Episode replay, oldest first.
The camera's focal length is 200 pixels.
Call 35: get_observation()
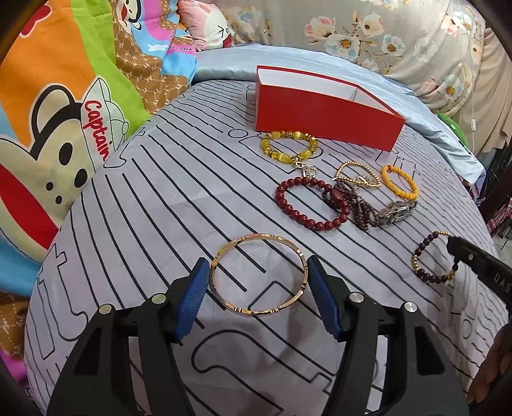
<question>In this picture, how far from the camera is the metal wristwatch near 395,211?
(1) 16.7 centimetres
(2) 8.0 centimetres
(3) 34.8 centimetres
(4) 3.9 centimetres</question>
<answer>(1) 16.7 centimetres</answer>
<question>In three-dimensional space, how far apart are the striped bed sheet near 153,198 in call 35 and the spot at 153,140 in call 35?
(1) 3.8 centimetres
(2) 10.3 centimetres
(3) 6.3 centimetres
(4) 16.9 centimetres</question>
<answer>(2) 10.3 centimetres</answer>
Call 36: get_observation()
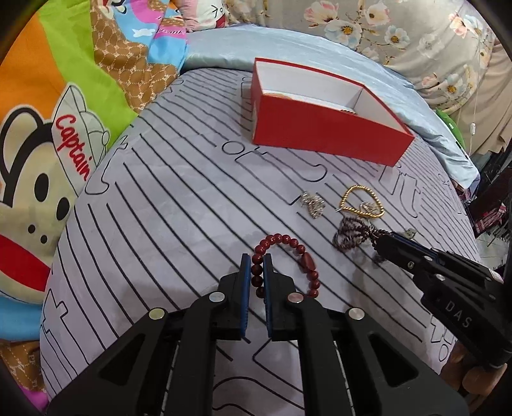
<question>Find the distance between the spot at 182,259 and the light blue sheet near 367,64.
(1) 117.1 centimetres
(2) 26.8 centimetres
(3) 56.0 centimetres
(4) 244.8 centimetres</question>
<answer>(1) 117.1 centimetres</answer>
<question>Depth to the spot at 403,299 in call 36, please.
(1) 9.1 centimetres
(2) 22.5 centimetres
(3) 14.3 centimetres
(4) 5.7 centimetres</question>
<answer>(3) 14.3 centimetres</answer>
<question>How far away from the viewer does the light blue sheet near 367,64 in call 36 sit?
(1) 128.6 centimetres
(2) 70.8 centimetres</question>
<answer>(2) 70.8 centimetres</answer>
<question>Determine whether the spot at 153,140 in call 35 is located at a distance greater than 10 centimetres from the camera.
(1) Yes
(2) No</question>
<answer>(1) Yes</answer>
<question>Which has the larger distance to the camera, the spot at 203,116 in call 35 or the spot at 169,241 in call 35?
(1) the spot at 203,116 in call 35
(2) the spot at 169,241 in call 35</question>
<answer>(1) the spot at 203,116 in call 35</answer>
